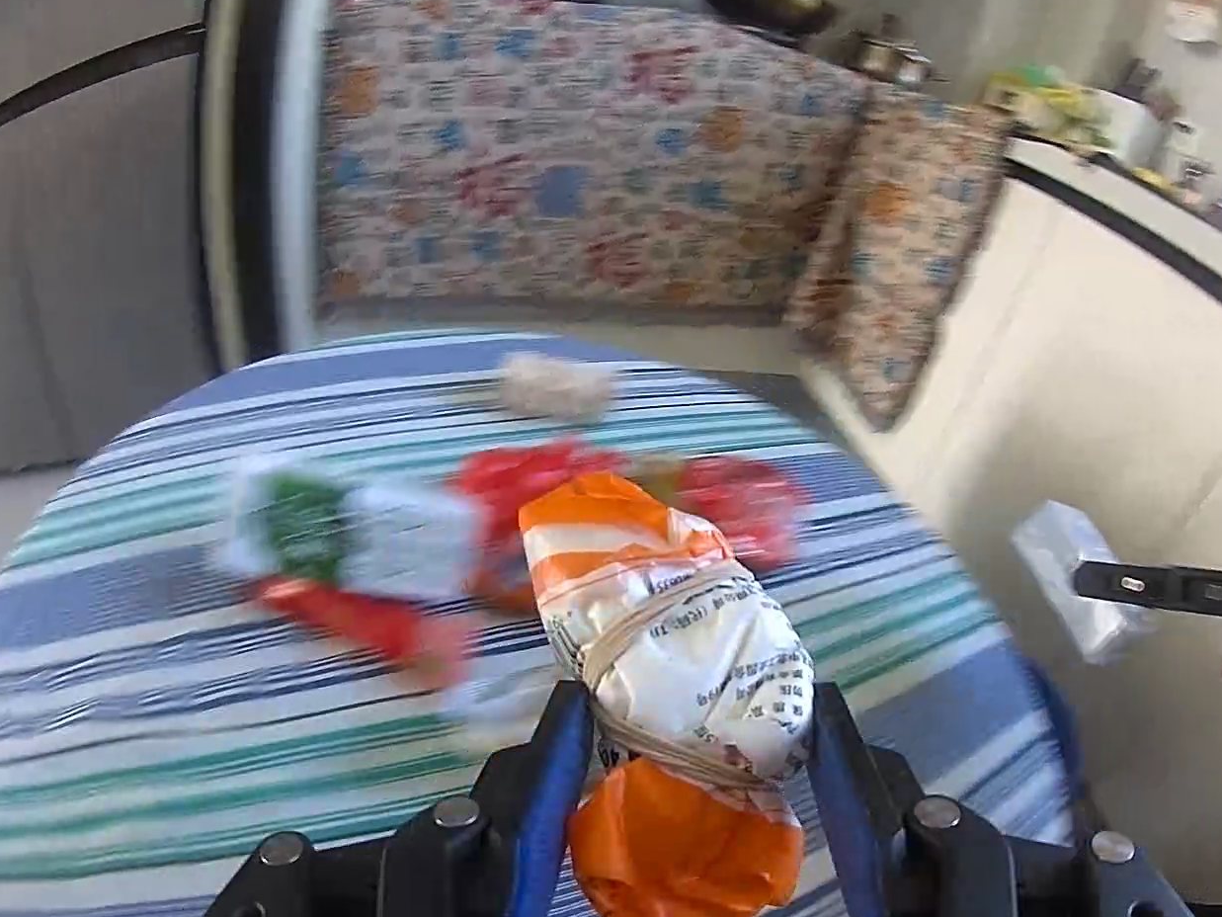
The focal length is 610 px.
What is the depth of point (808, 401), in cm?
135.7
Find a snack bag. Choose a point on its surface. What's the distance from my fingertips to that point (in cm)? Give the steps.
Where the fingertips would meet: at (694, 691), depth ≈ 13.1 cm
Snack bag: at (696, 669), depth ≈ 11.1 cm
Forward = object depth − fingertip depth = 11.1 − 13.1 = -2.0 cm
Right of the fingertips ≈ 0.1 cm
Down from the fingertips ≈ -0.9 cm
Distance = √(forward² + right² + down²) = √((-2.0)² + 0.1² + (-0.9)²) = 2.2 cm
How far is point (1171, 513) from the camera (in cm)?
60.0
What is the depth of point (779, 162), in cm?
96.0
